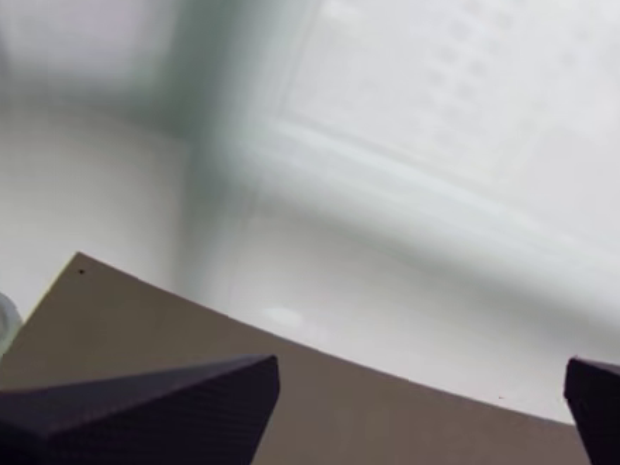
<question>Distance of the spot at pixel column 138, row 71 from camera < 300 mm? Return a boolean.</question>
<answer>false</answer>
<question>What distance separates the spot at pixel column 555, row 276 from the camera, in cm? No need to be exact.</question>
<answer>approx. 53 cm</answer>
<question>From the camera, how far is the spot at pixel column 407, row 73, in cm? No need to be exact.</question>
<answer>approx. 42 cm</answer>
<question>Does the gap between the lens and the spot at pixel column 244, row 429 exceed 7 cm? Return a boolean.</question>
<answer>true</answer>
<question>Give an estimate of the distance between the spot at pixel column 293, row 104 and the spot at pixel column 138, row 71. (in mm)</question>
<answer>approx. 173 mm</answer>
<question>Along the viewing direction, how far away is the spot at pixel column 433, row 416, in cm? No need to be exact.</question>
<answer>approx. 53 cm</answer>
